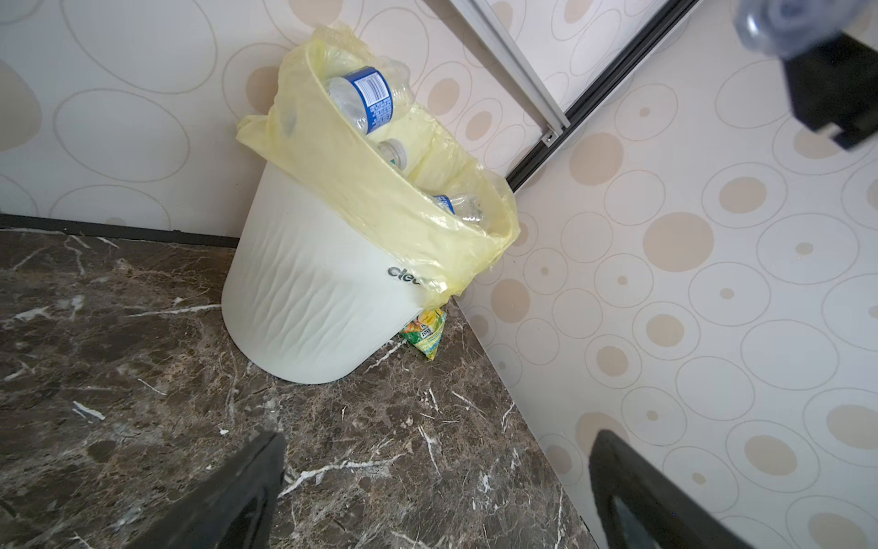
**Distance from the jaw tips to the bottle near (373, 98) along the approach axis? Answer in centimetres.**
about 30.7 centimetres

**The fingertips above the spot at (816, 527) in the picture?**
yes

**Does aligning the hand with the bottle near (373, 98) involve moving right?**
no

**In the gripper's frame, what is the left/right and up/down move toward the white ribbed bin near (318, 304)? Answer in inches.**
left: 4.4 inches / down: 2.8 inches

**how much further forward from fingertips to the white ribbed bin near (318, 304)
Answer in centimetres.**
about 19.5 centimetres

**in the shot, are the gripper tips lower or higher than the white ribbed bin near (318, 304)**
lower

